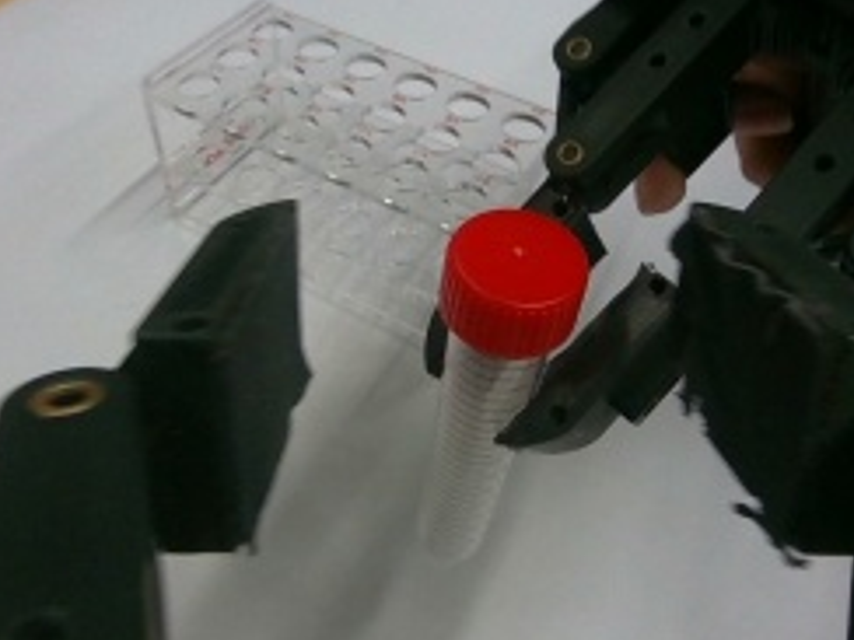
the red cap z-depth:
106 millimeters
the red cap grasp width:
20 millimeters
